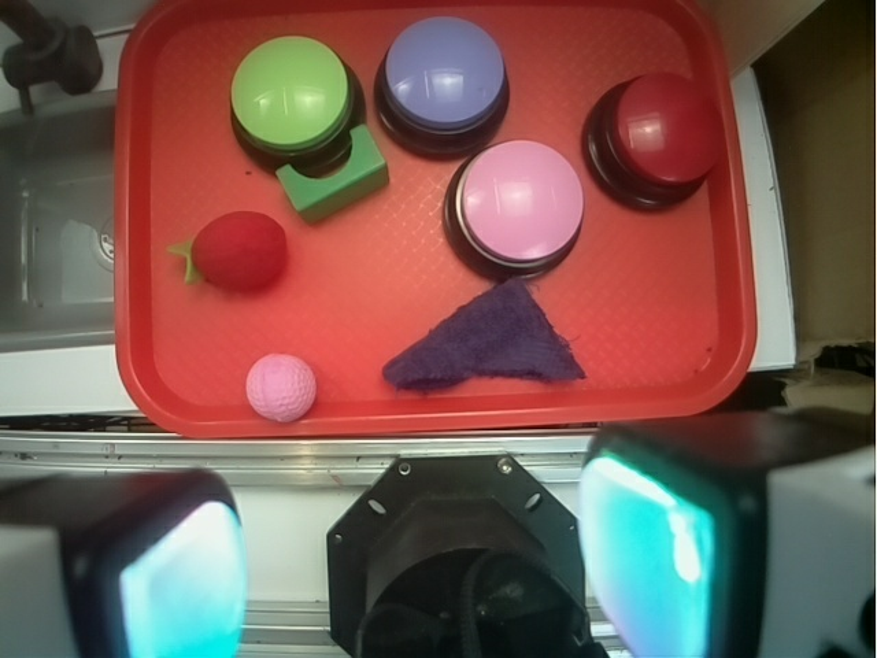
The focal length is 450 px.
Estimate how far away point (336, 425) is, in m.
0.274
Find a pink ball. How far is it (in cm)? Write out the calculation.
Location: (281, 385)
Edges: (245, 388), (317, 388)
Size in pixels = 317 - 245 = 72 px
Actual size ~ 4.1 cm
Distance from the camera = focal length * actual size / size in pixels = 450 * 4.1 / 72 = 25.6 cm
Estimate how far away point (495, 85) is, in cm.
26.6
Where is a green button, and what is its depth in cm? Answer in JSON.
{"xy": [291, 89], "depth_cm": 26.0}
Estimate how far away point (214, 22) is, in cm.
29.8
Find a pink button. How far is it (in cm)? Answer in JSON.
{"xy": [520, 204], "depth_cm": 26.4}
